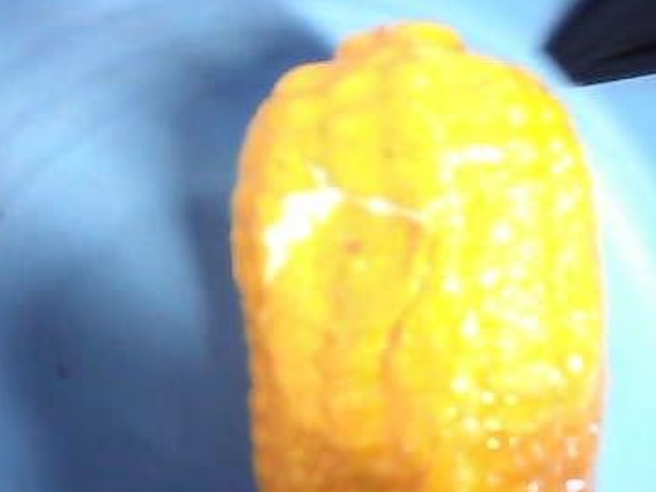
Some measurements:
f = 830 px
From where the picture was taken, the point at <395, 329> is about 0.09 m away.
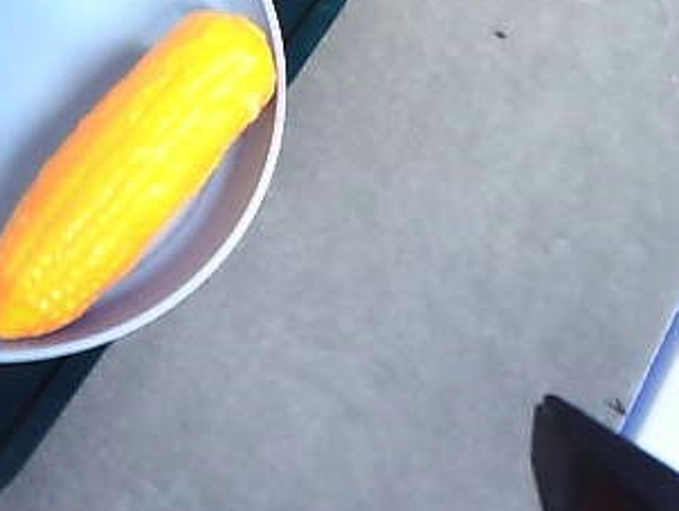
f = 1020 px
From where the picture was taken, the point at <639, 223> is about 0.46 m away.
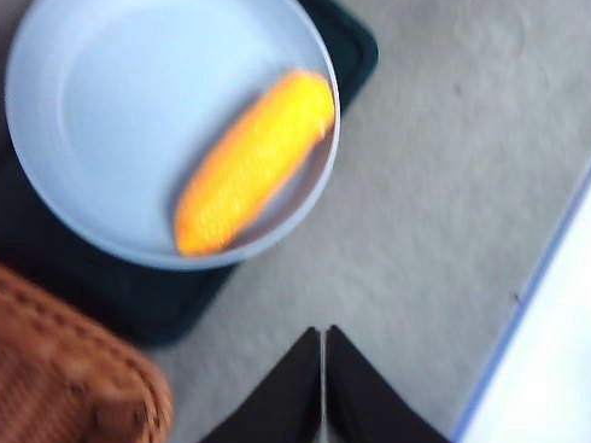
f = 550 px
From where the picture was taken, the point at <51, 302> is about 0.29 m away.
